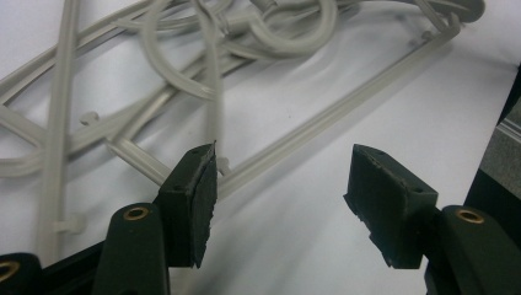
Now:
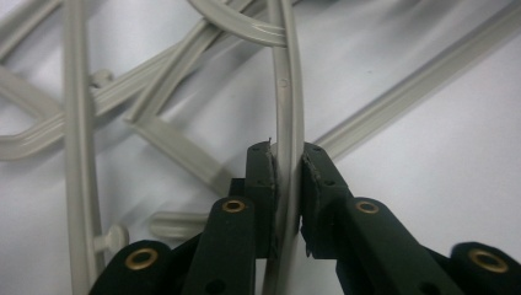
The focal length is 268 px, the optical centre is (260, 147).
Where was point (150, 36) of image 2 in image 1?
[128, 86]
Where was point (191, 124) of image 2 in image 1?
[158, 151]
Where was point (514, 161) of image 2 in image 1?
hidden
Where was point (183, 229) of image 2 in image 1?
hidden
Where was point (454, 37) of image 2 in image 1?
[350, 89]
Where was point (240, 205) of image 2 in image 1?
on the gripper
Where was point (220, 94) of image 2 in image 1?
[181, 128]
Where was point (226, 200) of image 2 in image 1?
on the gripper
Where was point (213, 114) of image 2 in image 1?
[175, 144]
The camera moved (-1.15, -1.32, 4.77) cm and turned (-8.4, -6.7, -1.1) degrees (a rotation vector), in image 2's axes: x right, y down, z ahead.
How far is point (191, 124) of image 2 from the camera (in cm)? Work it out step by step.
Match in image 1: (158, 151)
Lens distortion: small
Without the rotation = (158, 151) rotated by (8.4, 6.7, 1.1) degrees = (192, 110)
Shift in y = 110 - 124 = -14 px
Pixels from centre = 110 - 147 = -37 px
Depth = (focal length * move down - pixels from centre * move ahead) / shift = (268 * (-1.32) - (-37) * 4.77) / (-14) = (-353.76 - (-176.49)) / (-14) = -177.27 / (-14) = 12.7 cm
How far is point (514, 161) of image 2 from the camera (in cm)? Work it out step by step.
Match in image 1: hidden, so can't triangulate
Depth: about 12.6 cm
